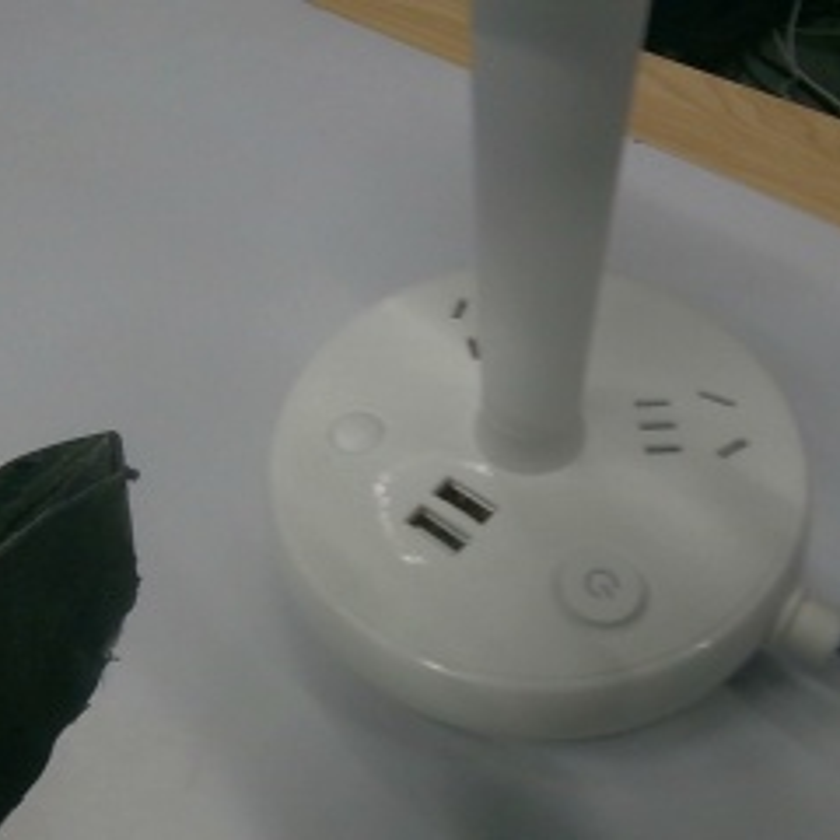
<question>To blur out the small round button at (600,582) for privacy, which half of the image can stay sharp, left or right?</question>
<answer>Left</answer>
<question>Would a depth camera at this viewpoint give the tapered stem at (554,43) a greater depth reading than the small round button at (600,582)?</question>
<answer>No</answer>
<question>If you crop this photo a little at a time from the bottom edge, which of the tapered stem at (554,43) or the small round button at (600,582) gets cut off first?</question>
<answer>The small round button</answer>
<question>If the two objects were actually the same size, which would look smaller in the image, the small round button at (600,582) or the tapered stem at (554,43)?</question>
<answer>The small round button</answer>
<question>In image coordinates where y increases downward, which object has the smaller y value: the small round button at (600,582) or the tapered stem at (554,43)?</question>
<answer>The tapered stem</answer>
